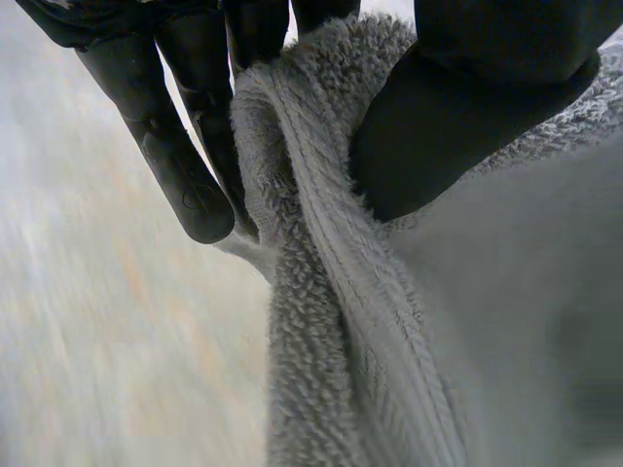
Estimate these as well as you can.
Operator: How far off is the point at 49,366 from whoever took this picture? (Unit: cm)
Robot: about 50cm
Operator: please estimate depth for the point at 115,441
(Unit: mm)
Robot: about 467mm
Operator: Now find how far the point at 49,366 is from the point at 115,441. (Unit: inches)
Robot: about 5in
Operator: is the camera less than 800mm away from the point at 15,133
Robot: yes
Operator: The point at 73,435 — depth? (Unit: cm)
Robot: about 47cm
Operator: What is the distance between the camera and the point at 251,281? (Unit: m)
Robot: about 0.55m
